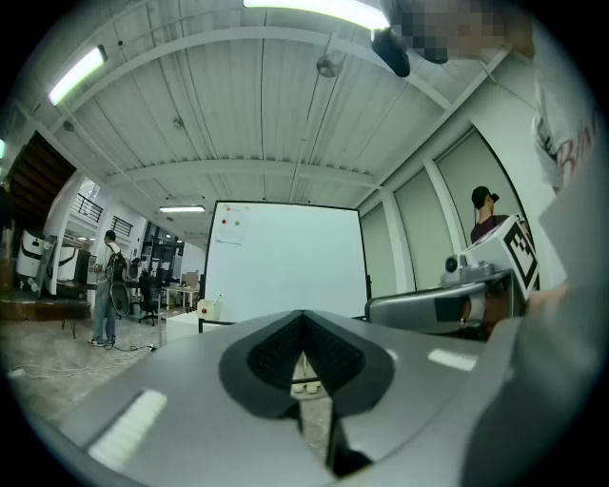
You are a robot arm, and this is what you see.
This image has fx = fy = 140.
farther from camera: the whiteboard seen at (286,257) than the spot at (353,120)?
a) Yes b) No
b)
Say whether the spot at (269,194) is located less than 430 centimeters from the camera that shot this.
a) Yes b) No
a)
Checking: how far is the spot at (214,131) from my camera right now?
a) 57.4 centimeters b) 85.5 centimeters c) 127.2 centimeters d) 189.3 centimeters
c)
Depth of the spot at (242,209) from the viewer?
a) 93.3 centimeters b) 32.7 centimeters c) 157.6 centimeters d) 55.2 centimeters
a)
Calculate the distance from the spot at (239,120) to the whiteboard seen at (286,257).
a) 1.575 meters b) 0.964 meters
a)
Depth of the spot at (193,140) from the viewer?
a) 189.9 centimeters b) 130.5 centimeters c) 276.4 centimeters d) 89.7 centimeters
b)
